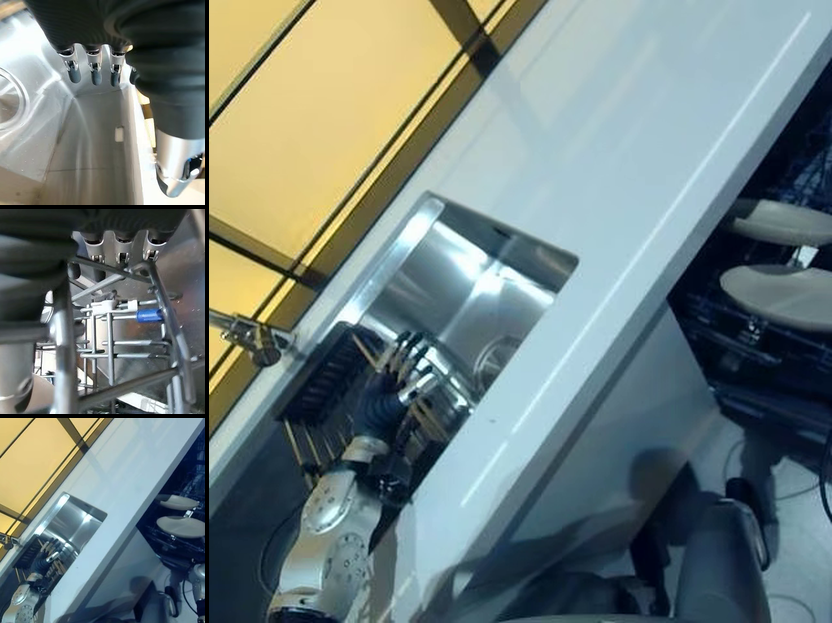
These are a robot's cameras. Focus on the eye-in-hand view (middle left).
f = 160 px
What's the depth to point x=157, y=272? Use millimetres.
About 135 mm.
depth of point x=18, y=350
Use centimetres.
About 7.1 cm.
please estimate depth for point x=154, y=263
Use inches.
About 5.2 in.
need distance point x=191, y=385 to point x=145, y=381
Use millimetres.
About 32 mm.
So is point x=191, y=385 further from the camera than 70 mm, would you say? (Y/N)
Y.
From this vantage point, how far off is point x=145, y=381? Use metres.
About 0.086 m.
